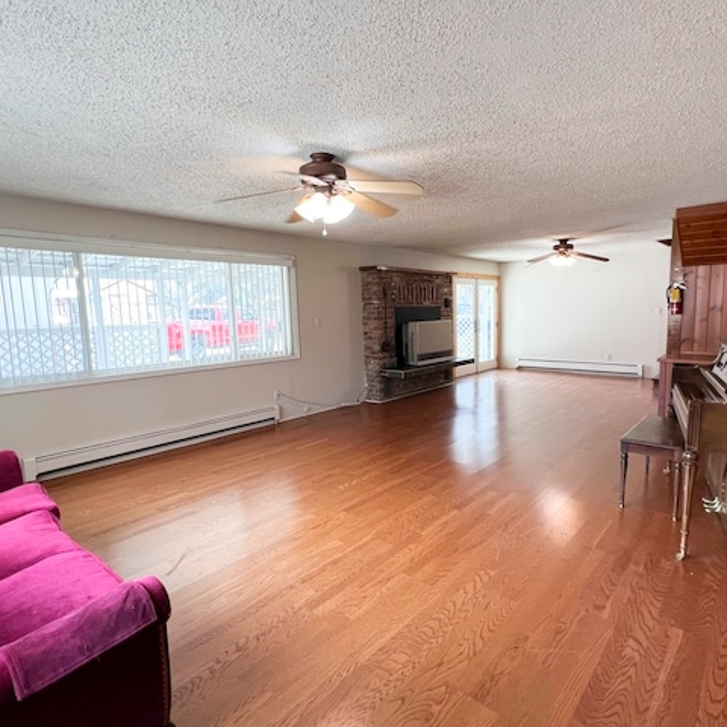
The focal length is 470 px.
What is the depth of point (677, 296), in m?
4.74
